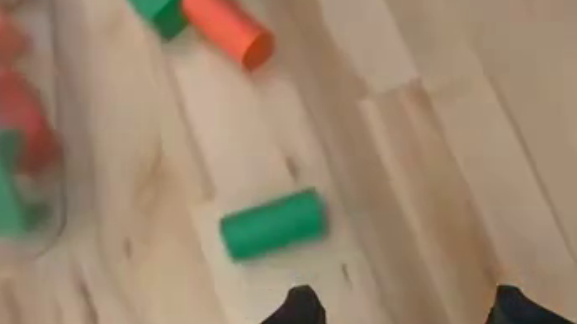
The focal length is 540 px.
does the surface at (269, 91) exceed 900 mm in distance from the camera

No.

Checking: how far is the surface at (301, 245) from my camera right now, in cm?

34.7 cm.

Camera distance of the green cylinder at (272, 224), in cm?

32.5 cm.

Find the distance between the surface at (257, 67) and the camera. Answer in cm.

38.6 cm.

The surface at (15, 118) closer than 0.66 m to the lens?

Yes.

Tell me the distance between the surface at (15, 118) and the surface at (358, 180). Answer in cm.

22.1 cm.

